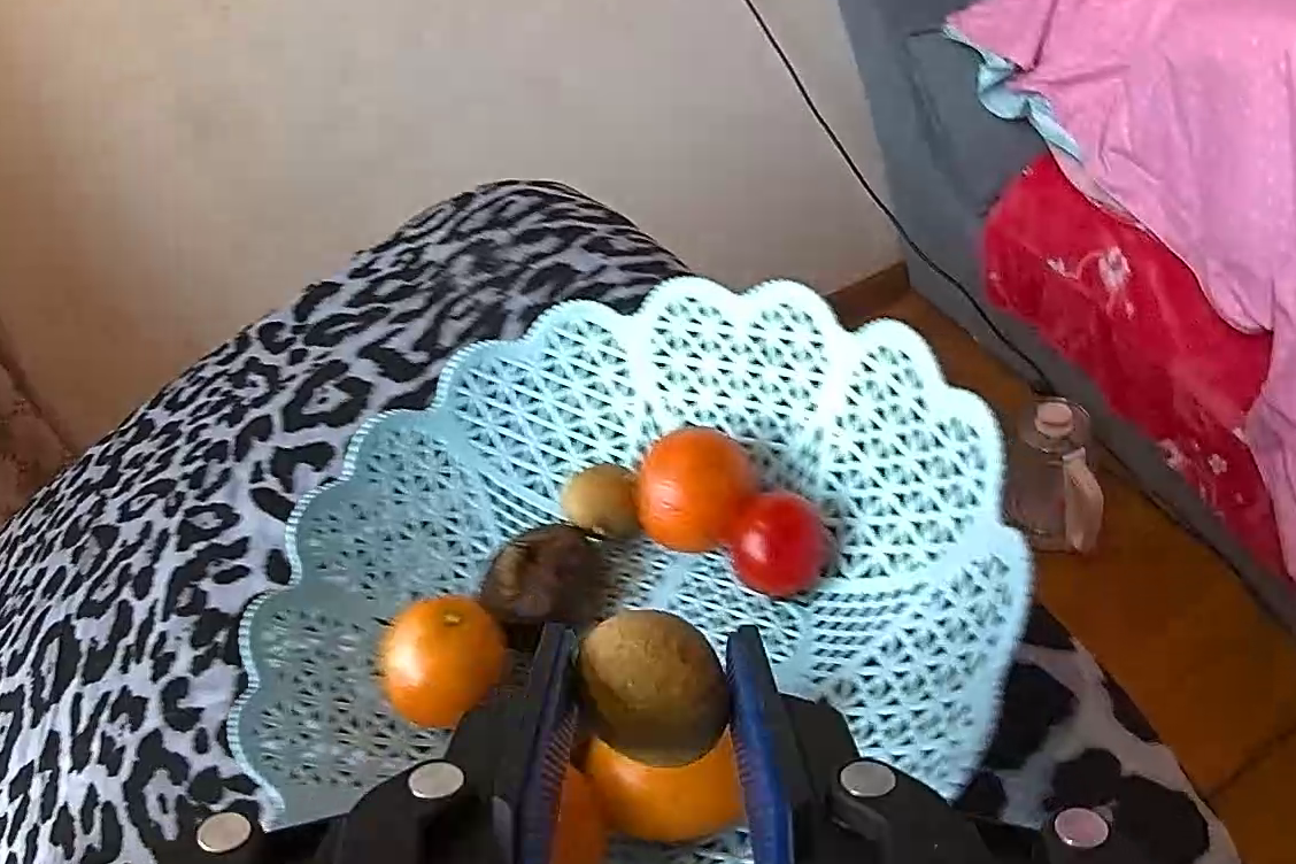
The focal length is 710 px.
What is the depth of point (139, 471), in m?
0.443
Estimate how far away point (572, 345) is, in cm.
25.2
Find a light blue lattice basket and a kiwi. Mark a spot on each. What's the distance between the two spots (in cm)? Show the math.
Light blue lattice basket: pixel (847, 421), depth ≈ 20.6 cm
Kiwi: pixel (655, 695), depth ≈ 10.7 cm
Gap in the image plane ≈ 7.8 cm
Depth gap = 20.6 − 10.7 = 9.9 cm
Straight-line distance = √(gap in the image plane² + depth gap²) = √(7.8² + 9.9²) = 12.6 cm
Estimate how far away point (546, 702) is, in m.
0.097
